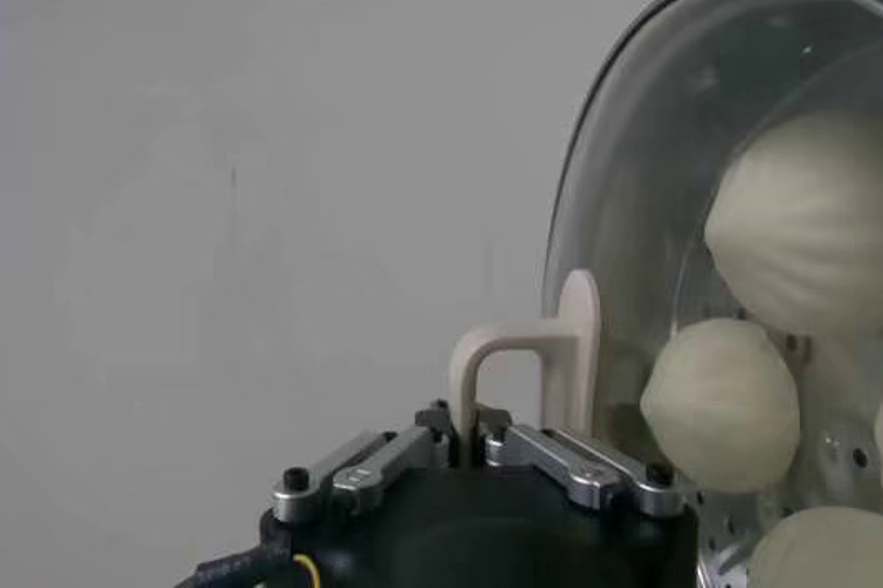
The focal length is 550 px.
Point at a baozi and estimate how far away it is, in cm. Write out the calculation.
Location: (828, 249)
Edge pixels: (828, 112), (828, 333)
Size in the image = 333 - 112 = 221 px
True size ≈ 7.5 cm
Distance from the camera = focal length · true size / size in the image = 550 · 7.5 / 221 = 18.7 cm
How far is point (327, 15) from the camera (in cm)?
45.6
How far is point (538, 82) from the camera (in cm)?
46.8
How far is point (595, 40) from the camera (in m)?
0.468
